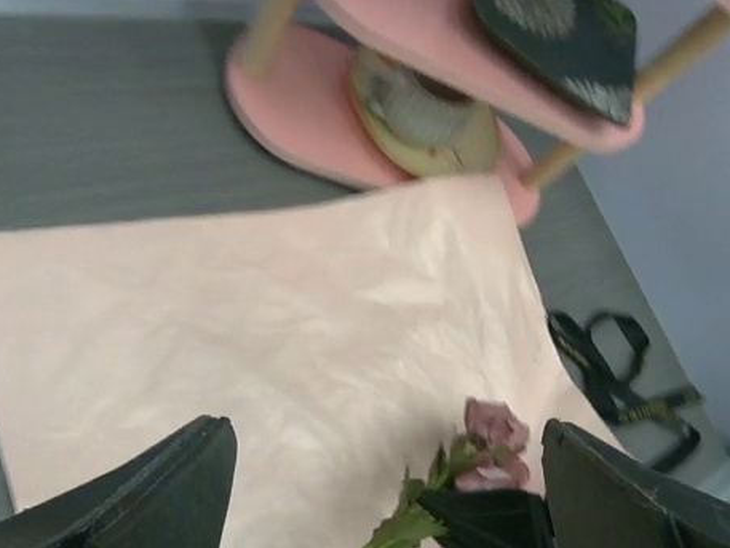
- Would a gripper starting at the right edge of the image have less or more risk of hitting the paper at (208, 328) than one at the left edge?
[A] more
[B] less
- [B]
- If each half of the frame held a separate inventory, which half's inventory, left or right, would contain the paper at (208, 328)?
[A] right
[B] left
- [B]
- Of the left or right border of the picture, which does the mauve blooms at (492, 427) sit away from?
[A] left
[B] right
- [A]
- After the wrist spins the camera 180 degrees about its viewing axis, where does the mauve blooms at (492, 427) appear, right or left?
[A] left
[B] right
- [A]
